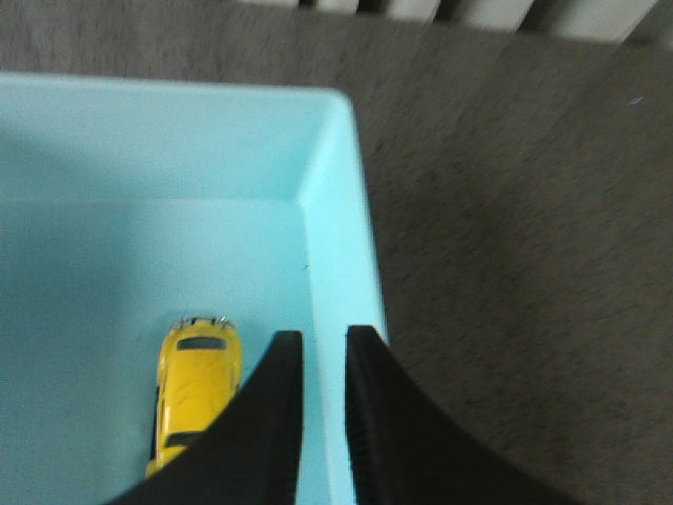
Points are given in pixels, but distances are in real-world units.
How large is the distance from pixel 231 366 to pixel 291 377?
0.706 feet

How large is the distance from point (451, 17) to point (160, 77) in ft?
1.03

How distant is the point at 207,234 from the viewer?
363mm

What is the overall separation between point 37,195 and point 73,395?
0.14 m

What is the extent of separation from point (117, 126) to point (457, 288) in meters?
0.26

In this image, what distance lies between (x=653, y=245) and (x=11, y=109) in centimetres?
49.2

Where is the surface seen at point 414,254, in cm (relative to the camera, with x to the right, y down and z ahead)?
(6.1, 2.0, 40.7)

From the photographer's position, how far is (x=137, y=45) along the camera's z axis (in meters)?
0.44

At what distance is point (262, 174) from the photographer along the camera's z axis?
0.36 metres

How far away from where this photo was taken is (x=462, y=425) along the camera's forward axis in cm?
34.7

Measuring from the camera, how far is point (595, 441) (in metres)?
0.36

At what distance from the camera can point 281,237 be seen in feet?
1.23

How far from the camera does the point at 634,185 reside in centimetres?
48.7

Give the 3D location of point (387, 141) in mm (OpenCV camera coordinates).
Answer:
(45, -78, 459)

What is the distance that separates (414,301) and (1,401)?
0.874 feet

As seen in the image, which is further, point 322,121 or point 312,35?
point 312,35

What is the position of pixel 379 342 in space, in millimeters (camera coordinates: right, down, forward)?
(8, 22, 102)

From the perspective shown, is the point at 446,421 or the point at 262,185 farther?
the point at 262,185

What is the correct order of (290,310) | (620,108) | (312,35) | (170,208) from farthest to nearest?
1. (620,108)
2. (312,35)
3. (170,208)
4. (290,310)

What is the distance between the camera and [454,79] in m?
0.52

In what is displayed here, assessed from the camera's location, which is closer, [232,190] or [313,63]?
[232,190]

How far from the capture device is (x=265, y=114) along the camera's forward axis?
31.5cm

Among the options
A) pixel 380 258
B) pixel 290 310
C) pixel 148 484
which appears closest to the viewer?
pixel 148 484
